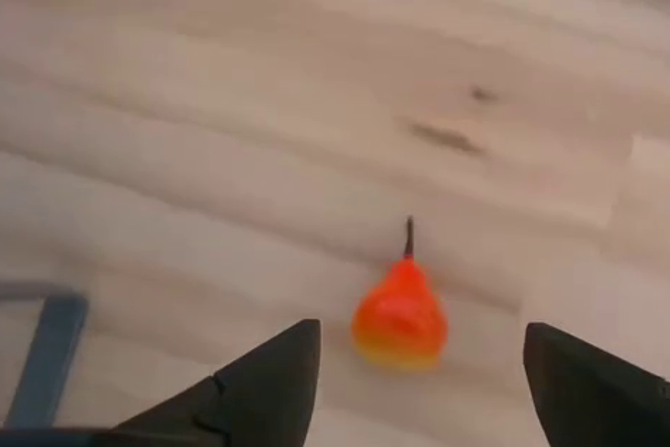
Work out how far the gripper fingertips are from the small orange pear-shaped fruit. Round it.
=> 3 centimeters.
